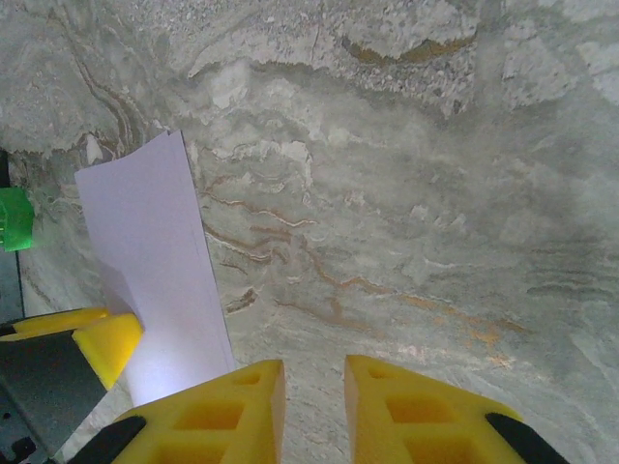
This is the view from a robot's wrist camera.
1. How far to go forward till I'm level with the paper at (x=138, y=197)?
5.1 in or so.
2. Give me the side offset to the green block, measured from the fingertips.
Should be 9.9 in left.
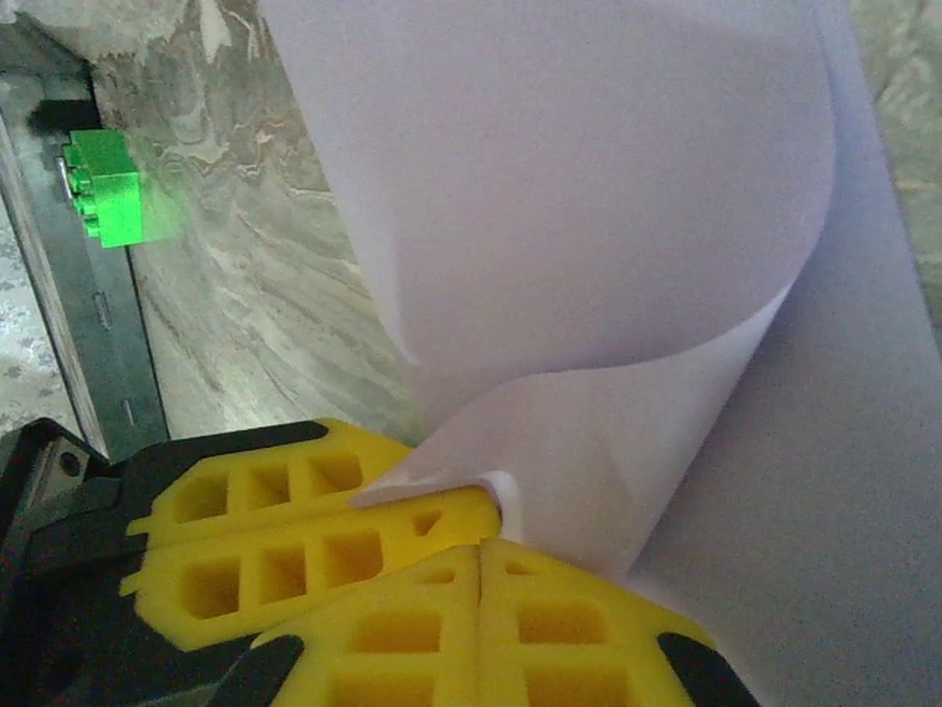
3. How far to go forward till I'm level with the green block?
8.2 in or so.
4. Give me the side offset to the green block, measured from the fingertips.
Should be 6.8 in left.
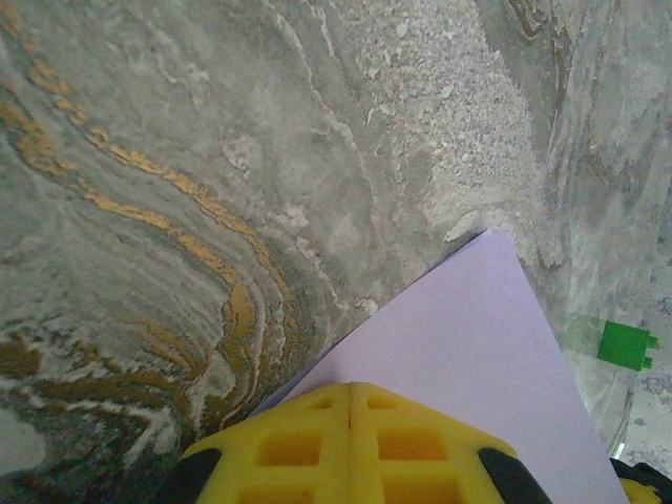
5. How far to go forward till I'm level with the green block?
7.3 in or so.
6. Give me the side offset to the green block, measured from the fingertips.
Should be 8.4 in right.
